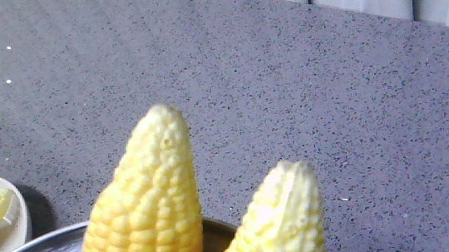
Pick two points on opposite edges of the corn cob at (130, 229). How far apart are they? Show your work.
Physical size ≈ 3.9 cm
Endpoints: (89, 222), (202, 243)
Apparent size = √((202 − 89)² + (243 − 222)²) = 115 px
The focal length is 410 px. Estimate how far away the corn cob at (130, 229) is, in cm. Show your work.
Distance from the camera = focal length × physical size / apparent size = 410 × 3.9 / 115 = 13.9 cm
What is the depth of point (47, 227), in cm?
37.9
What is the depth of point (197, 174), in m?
0.369
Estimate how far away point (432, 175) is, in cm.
30.6
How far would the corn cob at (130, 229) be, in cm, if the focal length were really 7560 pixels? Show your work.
Distance from the camera = focal length × physical size / apparent size = 7560 × 3.9 / 115 = 256.4 cm
